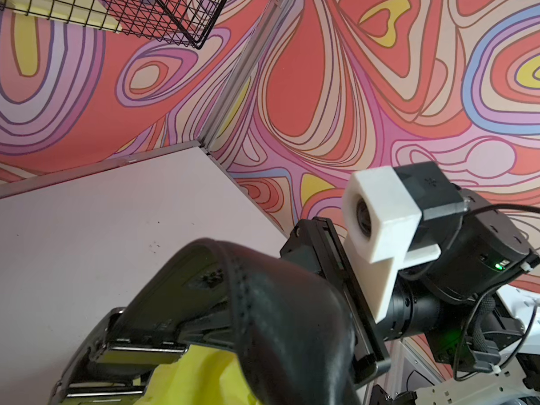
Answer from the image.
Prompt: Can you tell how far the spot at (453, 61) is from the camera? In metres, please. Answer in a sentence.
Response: The distance between the camera and the spot at (453, 61) comes out to 0.579 m.

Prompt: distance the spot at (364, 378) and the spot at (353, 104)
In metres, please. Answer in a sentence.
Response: The straight-line distance between the spot at (364, 378) and the spot at (353, 104) is 0.649 m.

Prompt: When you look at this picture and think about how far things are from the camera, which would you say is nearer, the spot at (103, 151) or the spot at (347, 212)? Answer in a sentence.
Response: Depth-wise, of the spot at (103, 151) and the spot at (347, 212), the nearer is the spot at (347, 212).

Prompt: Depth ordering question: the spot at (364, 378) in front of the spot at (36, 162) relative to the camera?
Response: yes

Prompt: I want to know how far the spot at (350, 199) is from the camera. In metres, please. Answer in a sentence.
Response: In camera coordinates, the spot at (350, 199) has a depth of 0.139 m.

